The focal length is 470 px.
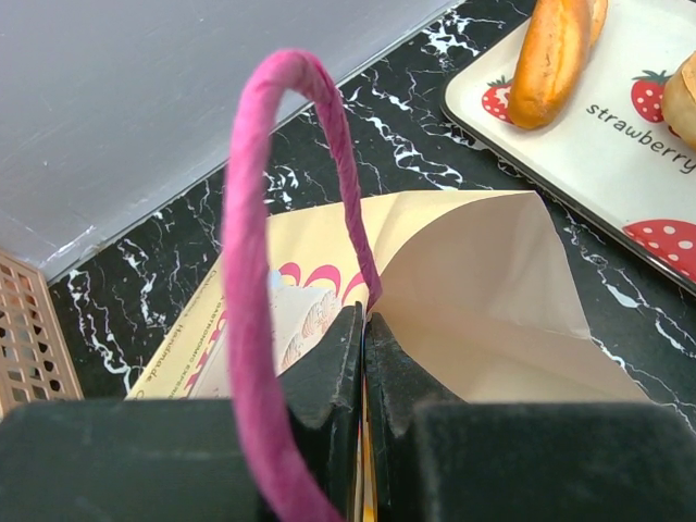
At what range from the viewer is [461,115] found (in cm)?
45.7

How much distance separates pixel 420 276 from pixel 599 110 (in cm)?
37.9

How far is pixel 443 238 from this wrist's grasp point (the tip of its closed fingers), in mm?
39

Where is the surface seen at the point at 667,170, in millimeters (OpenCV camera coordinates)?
(273, -78, 387)

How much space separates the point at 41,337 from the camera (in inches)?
17.16

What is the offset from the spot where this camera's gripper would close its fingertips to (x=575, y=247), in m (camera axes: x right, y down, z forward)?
(0.185, -0.032, 0.232)

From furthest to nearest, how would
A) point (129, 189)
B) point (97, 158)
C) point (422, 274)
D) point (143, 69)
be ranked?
point (129, 189), point (97, 158), point (143, 69), point (422, 274)

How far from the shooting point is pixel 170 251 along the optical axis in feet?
1.58

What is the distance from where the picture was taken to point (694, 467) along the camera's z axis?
3.0 cm

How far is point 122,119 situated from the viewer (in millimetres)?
455

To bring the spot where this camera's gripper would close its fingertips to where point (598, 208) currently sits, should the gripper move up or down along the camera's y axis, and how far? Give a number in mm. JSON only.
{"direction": "up", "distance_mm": 65}

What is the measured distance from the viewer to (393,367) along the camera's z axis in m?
0.10

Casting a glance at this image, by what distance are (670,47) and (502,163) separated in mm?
207

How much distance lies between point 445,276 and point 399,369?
2.82 inches

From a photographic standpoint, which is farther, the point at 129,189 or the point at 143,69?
the point at 129,189

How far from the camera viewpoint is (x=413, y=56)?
0.53 metres

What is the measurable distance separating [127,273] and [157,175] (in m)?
0.11

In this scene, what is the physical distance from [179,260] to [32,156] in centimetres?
15.7

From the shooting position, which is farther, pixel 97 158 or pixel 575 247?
pixel 97 158

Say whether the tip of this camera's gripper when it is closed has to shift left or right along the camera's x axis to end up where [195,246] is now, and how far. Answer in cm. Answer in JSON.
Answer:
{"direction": "left", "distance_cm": 15.7}

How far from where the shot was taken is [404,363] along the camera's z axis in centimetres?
9.9

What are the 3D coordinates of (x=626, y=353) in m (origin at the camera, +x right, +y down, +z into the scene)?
(0.206, 0.068, 0.334)

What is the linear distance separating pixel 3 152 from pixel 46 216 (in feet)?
0.26

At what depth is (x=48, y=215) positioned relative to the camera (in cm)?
48.1

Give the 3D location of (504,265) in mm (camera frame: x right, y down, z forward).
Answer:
(57, 2, 168)

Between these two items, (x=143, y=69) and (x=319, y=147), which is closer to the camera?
(x=143, y=69)

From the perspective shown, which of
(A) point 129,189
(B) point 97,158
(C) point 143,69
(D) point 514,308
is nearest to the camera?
(D) point 514,308
